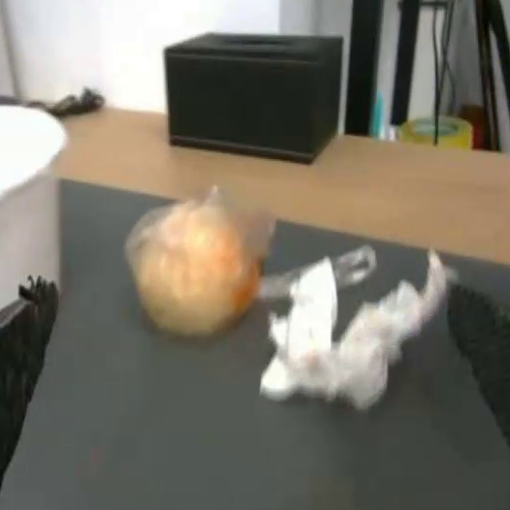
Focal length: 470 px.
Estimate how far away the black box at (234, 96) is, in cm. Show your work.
True size ~ 21.3 cm
Edge pixels: (166, 95), (339, 100)
Size in pixels = sqrt((339 - 166)**2 + (100 - 95)**2) = 173 px
Depth = focal length * true size / size in pixels = 470 * 21.3 / 173 = 57.9 cm
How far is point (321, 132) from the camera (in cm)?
54.7
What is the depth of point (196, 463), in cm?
22.5
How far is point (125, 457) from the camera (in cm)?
22.9
